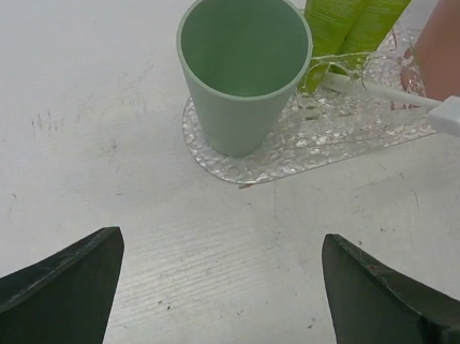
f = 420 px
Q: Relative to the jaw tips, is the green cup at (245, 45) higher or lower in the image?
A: Higher.
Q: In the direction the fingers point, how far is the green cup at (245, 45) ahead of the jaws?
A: 21.5 centimetres.
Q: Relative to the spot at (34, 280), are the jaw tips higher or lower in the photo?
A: Higher.
